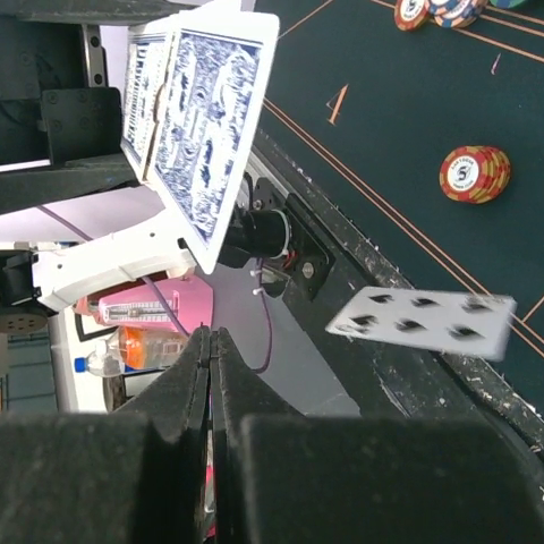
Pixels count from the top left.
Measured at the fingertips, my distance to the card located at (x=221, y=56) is 9 centimetres.
